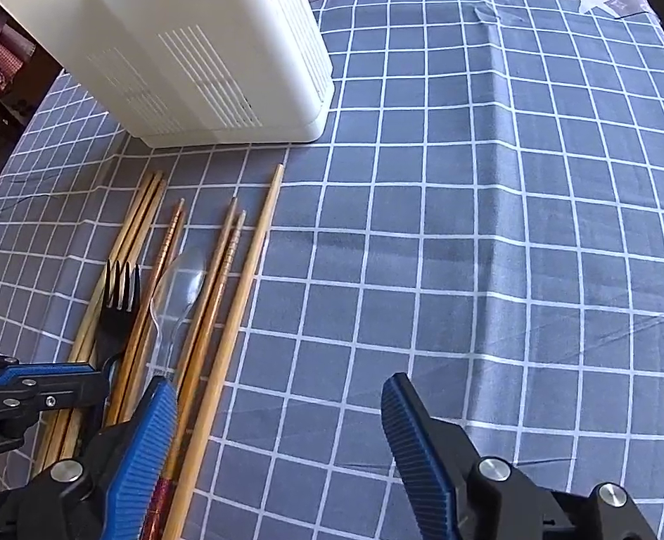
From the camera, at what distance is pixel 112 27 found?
0.163 meters

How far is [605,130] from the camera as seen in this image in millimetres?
199

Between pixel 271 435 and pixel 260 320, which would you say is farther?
pixel 260 320

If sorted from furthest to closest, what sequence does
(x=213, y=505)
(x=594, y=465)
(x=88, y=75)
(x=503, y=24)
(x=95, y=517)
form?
1. (x=503, y=24)
2. (x=88, y=75)
3. (x=213, y=505)
4. (x=594, y=465)
5. (x=95, y=517)

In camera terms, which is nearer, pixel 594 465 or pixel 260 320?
pixel 594 465

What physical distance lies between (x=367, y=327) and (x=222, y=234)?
0.305ft

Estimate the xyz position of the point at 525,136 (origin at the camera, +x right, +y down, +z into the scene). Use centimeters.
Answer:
(10.6, -7.1, 21.0)

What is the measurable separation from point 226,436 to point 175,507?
0.143 ft

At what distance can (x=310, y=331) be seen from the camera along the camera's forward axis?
0.649ft

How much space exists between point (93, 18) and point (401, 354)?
211 mm

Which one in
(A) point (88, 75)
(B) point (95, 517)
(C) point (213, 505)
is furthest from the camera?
(A) point (88, 75)

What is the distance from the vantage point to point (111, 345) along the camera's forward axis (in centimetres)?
22.0

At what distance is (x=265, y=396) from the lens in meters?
0.191

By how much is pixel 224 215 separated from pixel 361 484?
15.8 centimetres

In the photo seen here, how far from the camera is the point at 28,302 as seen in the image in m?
0.256

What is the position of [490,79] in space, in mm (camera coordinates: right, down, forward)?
(97, -112, 229)

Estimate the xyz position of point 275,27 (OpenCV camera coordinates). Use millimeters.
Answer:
(-22, -106, 168)

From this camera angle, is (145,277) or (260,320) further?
(145,277)

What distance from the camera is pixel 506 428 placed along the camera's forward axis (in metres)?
0.160

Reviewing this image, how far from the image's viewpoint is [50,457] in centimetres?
19.7

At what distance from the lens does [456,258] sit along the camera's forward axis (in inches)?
7.65

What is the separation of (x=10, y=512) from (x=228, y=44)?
0.189 meters

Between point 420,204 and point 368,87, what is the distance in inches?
3.60
